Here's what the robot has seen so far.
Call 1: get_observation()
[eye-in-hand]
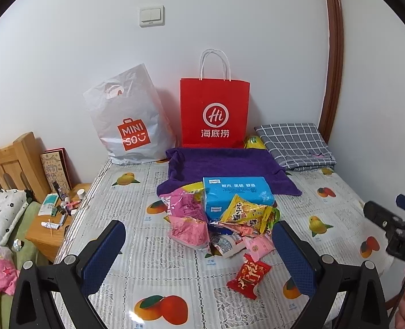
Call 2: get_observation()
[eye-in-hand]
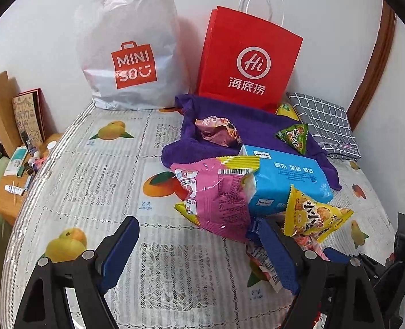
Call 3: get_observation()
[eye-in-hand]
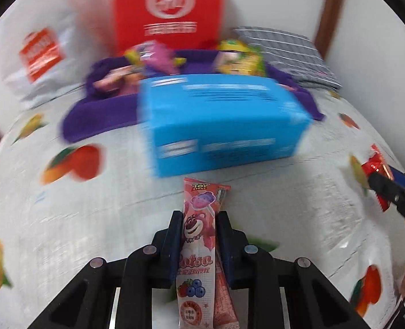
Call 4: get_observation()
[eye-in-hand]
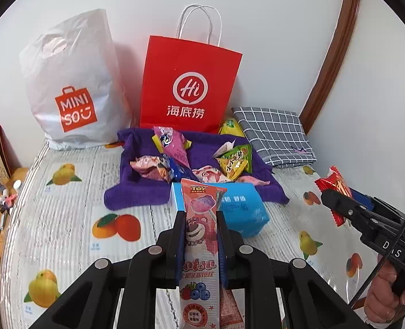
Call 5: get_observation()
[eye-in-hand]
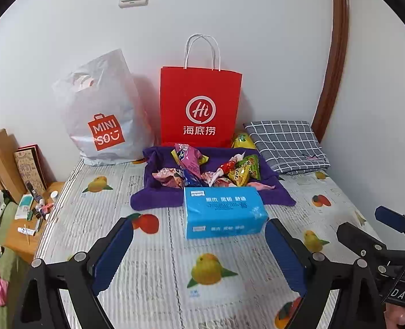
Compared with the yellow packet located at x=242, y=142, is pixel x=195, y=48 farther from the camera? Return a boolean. false
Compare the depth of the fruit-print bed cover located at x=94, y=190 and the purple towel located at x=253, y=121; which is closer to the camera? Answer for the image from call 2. the fruit-print bed cover
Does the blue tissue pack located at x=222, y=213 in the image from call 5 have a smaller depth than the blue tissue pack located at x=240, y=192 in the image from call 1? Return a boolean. true
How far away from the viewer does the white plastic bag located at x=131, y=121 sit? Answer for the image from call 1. about 0.498 m
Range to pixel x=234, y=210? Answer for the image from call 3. about 0.140 m
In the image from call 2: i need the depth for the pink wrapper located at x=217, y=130 about 0.307 m
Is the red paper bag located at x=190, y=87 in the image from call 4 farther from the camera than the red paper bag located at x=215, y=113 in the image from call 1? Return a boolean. false
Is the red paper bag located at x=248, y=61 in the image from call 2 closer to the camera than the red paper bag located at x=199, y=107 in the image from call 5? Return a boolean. true
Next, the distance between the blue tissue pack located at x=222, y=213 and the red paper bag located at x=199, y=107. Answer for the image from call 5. about 0.305 m
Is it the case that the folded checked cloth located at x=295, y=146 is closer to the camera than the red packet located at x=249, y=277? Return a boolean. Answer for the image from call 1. false
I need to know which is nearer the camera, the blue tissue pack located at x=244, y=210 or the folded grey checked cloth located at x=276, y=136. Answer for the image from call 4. the blue tissue pack
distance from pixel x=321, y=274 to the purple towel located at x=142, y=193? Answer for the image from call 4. about 0.391 m
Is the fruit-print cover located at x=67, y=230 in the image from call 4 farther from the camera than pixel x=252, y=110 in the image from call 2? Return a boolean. false
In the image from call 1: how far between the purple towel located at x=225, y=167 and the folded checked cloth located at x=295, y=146 about 0.328 m
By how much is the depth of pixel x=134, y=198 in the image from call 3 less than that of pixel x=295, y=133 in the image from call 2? 0.235 m
